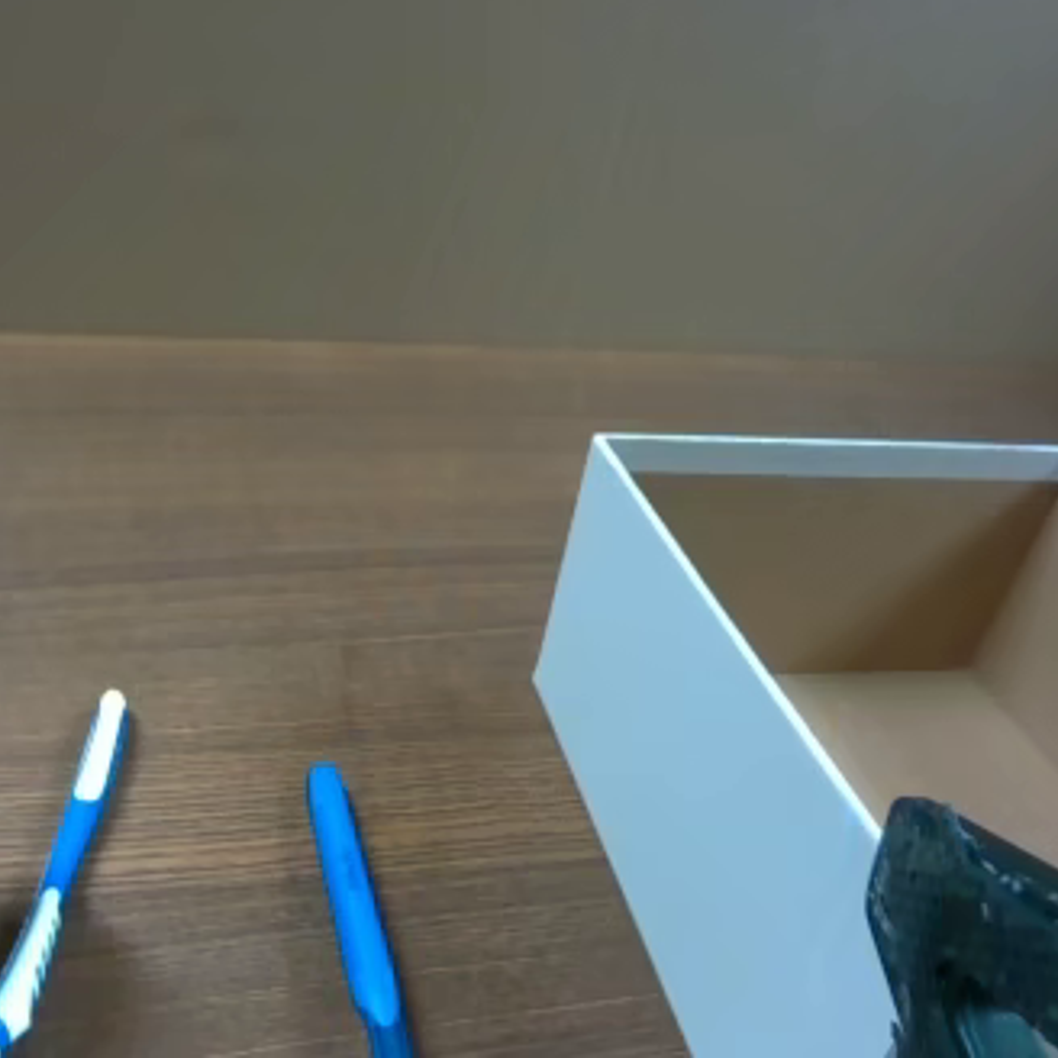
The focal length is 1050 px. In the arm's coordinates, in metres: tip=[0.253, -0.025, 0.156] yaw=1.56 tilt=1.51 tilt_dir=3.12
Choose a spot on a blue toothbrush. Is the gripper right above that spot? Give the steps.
Blue toothbrush: pixel (362, 946)
Going straight down, the gripper lands: below the picture
Offset right in the picture ≈ 0.016 m
Offset up in the picture ≈ 0.105 m
Picture right, in the arm's axes = (cos(yaw), sin(yaw)) = (cos(1.56), sin(1.56)) = (0.011, 1.000)
Picture up, in the arm's axes = (-sin(yaw), cos(yaw)) = (-1.000, 0.011)
Move = offset right * picture right + offset up * picture up = 0.016 * (0.011, 1.000) + 0.105 * (-1.000, 0.011) = (-0.105, 0.017) m
Target = tip + move = (0.253, -0.025) + (-0.105, 0.017) = (0.148, -0.008) m
Distance to move = sqrt((-0.105)^2 + 0.017^2) = 0.106 m
Lined up (within 0.02 m)? 0.106 >= 0.02, so no
